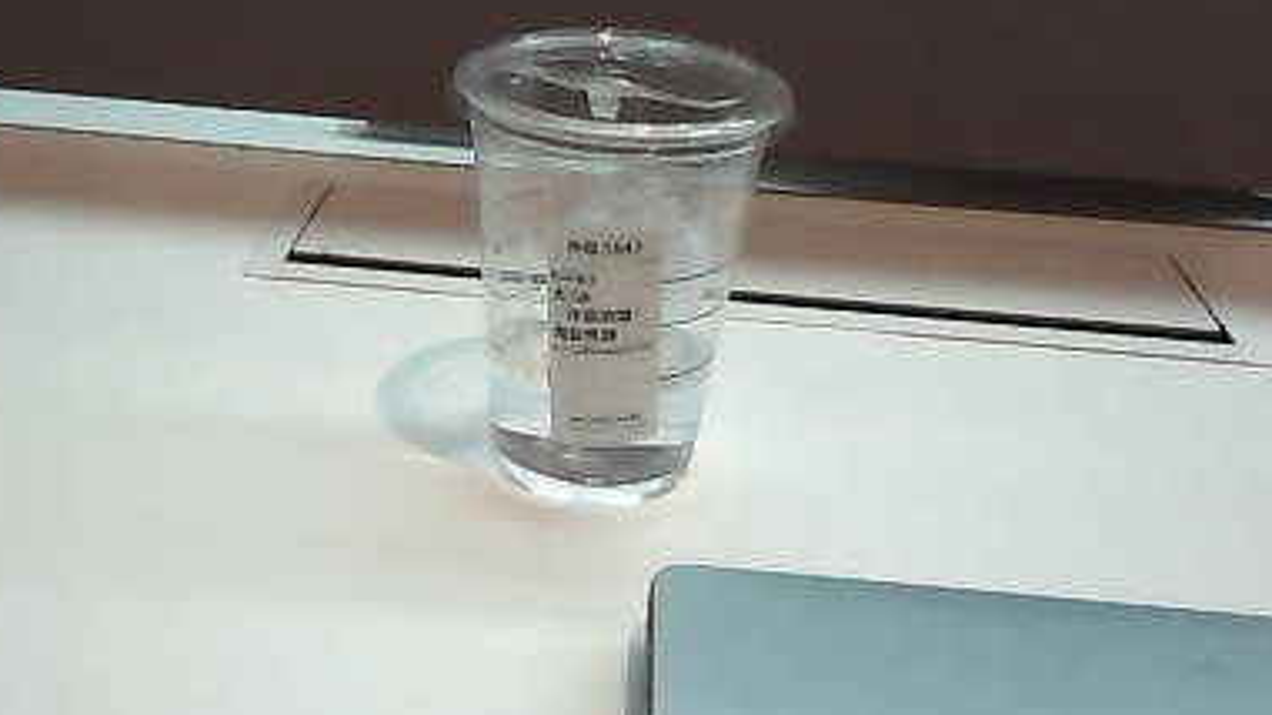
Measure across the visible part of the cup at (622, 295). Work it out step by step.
True size ≈ 13.9 cm
Edges: (622, 31), (622, 499)
Apparent size = 499 − 31 = 468 px
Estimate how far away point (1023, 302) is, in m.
0.619
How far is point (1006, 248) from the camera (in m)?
0.673
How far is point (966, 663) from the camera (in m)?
0.368
